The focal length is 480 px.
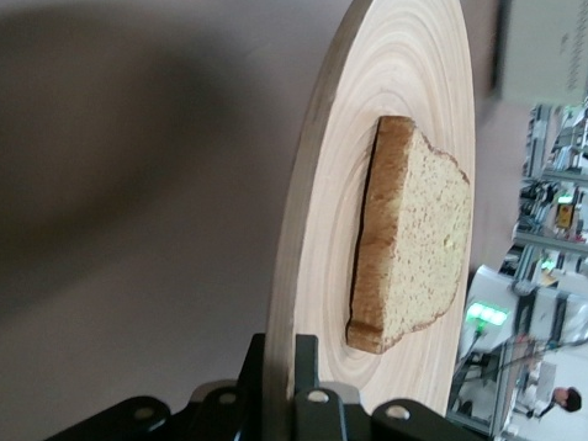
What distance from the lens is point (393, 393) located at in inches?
10.96

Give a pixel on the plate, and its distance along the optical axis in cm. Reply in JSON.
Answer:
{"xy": [408, 60], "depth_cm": 22.6}

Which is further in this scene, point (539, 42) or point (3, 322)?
point (539, 42)

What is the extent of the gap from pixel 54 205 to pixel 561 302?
1.09 m

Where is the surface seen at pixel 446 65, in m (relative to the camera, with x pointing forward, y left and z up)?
(0.262, -0.086, 0.087)

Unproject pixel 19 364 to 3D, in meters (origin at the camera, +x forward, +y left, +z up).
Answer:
(0.221, 0.123, -0.064)

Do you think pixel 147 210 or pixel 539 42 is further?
pixel 539 42

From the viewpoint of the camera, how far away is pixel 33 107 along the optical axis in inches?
7.94

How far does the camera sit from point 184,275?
299mm

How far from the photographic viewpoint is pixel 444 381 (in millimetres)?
334

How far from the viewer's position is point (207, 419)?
0.11 metres

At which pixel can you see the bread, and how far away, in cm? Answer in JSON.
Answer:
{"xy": [420, 230], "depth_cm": 24.1}

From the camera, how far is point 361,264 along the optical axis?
22.8 centimetres

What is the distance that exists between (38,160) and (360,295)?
0.16m

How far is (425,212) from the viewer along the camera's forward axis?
9.47 inches

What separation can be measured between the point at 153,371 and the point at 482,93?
0.81 metres

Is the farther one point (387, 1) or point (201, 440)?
point (387, 1)

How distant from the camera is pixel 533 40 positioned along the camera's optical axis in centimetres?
83.8

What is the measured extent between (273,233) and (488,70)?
711 millimetres
